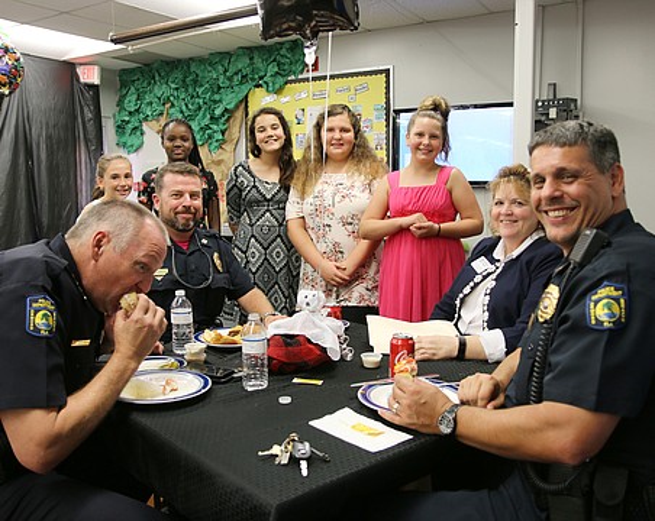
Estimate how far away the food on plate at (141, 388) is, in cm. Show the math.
Opposite edges: (125, 386), (162, 394)
Actual size ≈ 10.0 cm
Size in pixels = sqrt((162 - 125)^2 + (394 - 386)^2) = 38 px
Focal length ≈ 610 px
Distance from the camera = focal length * actual size / size in pixels = 610 * 10.0 / 38 = 160.5 cm
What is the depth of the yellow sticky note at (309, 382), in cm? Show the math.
Opposite edges: (291, 380), (323, 382)
Actual size ≈ 8.9 cm
Size in pixels = sqrt((323 - 291)^2 + (382 - 380)^2) = 32 px
Distance from the camera = focal length * actual size / size in pixels = 610 * 8.9 / 32 = 169.7 cm
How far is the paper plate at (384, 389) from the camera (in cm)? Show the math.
Opposite edges: (357, 397), (457, 389)
Actual size ≈ 26.3 cm
Size in pixels = sqrt((457 - 357)^2 + (397 - 389)^2) = 100 px
Distance from the camera = focal length * actual size / size in pixels = 610 * 26.3 / 100 = 160.4 cm
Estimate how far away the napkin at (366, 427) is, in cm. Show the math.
Opposite edges: (308, 422), (412, 437)
Actual size ≈ 23.7 cm
Size in pixels = sqrt((412 - 308)^2 + (437 - 422)^2) = 105 px
Distance from the camera = focal length * actual size / size in pixels = 610 * 23.7 / 105 = 137.7 cm
